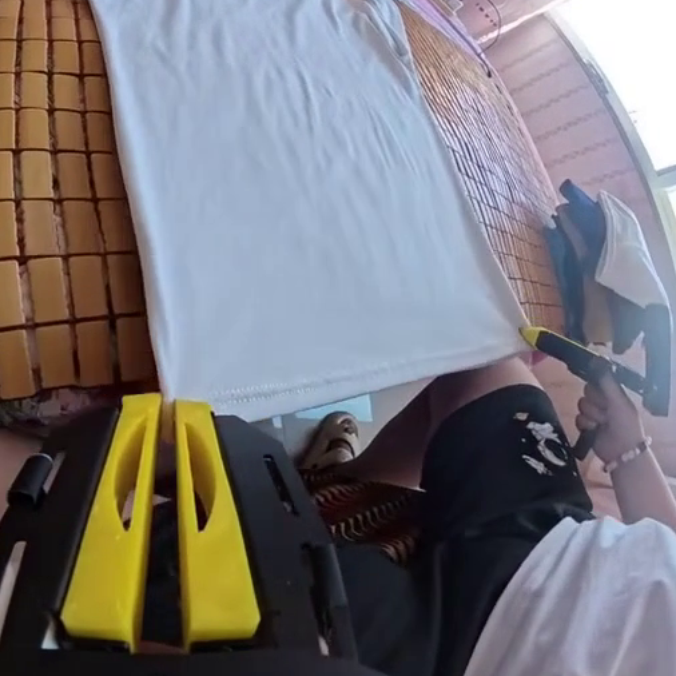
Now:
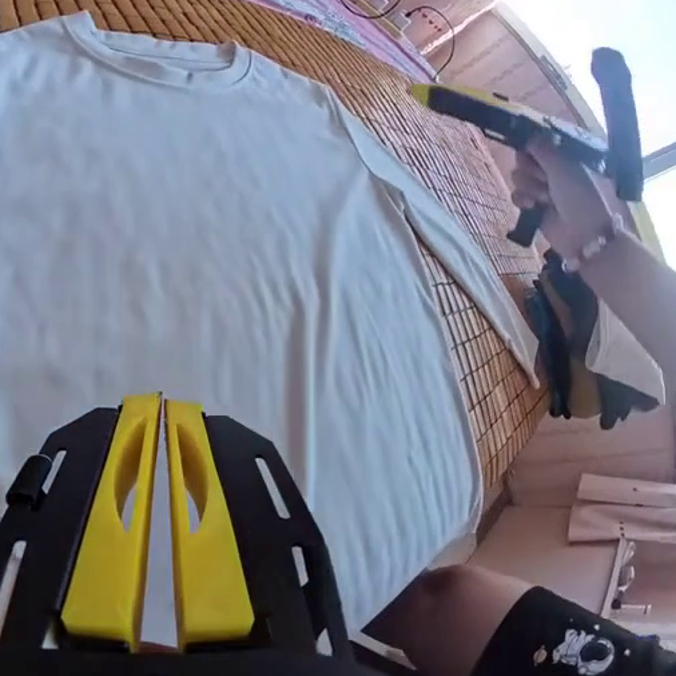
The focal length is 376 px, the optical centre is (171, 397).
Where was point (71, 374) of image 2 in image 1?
[184, 59]
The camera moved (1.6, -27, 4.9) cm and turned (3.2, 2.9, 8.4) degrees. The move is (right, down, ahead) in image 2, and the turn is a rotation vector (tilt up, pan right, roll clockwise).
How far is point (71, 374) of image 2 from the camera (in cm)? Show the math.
Same point in image 1: (184, 59)
Lens distortion: too large to triangulate
Depth by eye ≈ 22.2 cm
